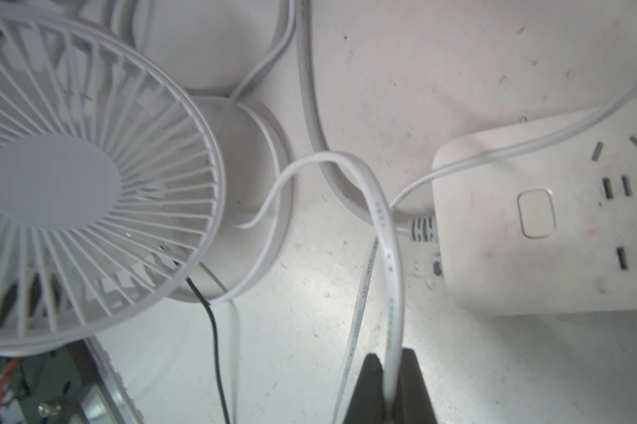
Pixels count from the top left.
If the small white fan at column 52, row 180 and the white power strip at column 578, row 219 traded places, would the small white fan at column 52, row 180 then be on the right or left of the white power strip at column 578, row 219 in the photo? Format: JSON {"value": "right"}
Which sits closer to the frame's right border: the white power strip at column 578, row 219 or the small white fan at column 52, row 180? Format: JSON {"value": "the white power strip"}
